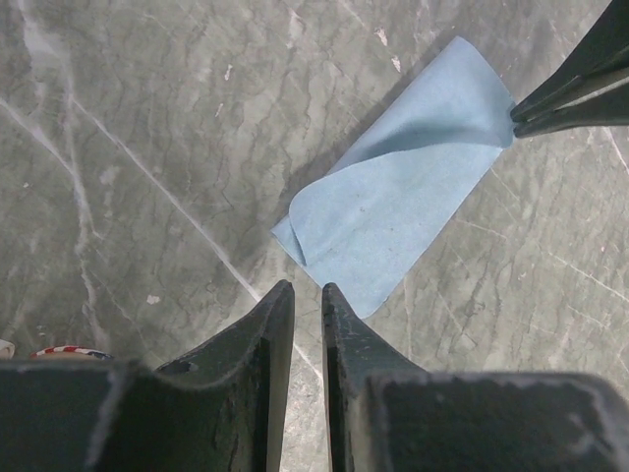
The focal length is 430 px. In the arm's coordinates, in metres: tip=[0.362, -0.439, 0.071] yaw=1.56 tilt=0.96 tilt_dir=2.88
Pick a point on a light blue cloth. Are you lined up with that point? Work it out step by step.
Light blue cloth: at (364, 221)
Spot straight below the gripper: (274, 279)
Offset right in the image ≈ 0.044 m
Offset up in the image ≈ 0.027 m
Image right, in the arm's axes = (cos(yaw), sin(yaw)) = (cos(1.56), sin(1.56)) = (0.011, 1.000)
Image up, in the arm's axes = (-sin(yaw), cos(yaw)) = (-1.000, 0.011)
Move = offset right × image right + offset up × image up = 0.044 × (0.011, 1.000) + 0.027 × (-1.000, 0.011) = (-0.027, 0.044) m
Goal = tip + move = (0.362, -0.439) + (-0.027, 0.044) = (0.335, -0.395) m
Distance to move = √((-0.027)² + 0.044²) = 0.052 m
Lined up (within 0.02 m)? 0.052 ≥ 0.02, so no
